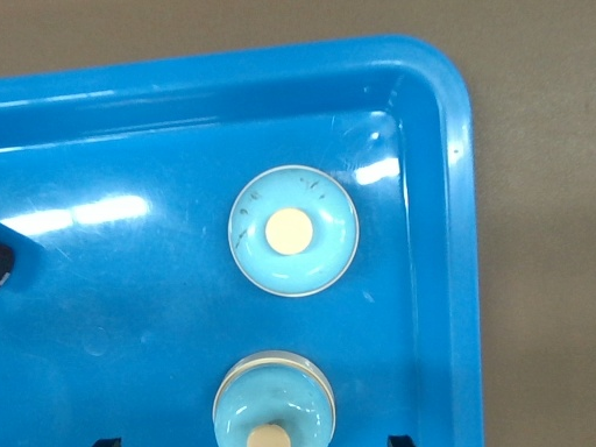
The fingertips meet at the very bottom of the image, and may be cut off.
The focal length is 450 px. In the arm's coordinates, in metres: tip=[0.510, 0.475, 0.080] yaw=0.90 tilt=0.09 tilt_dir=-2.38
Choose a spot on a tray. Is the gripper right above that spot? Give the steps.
Tray: at (110, 174)
Spot straight below the gripper: (268, 401)
Error right in the image ≈ -0.086 m
Error up in the image ≈ 0.109 m
Image right, in the arm's axes = (cos(yaw), sin(yaw)) = (cos(0.90), sin(0.90)) = (0.622, 0.783)
Image up, in the arm's axes = (-sin(yaw), cos(yaw)) = (-0.783, 0.622)
Move = error right × image right + error up × image up = -0.086 × (0.622, 0.783) + 0.109 × (-0.783, 0.622) = (-0.139, 0.000) m
Target = tip + move = (0.510, 0.475) + (-0.139, 0.000) = (0.371, 0.475) m
Length of the move = √((-0.139)² + 0.000²) = 0.139 m
Lined up (within 0.02 m)? 0.139 ≥ 0.02, so no
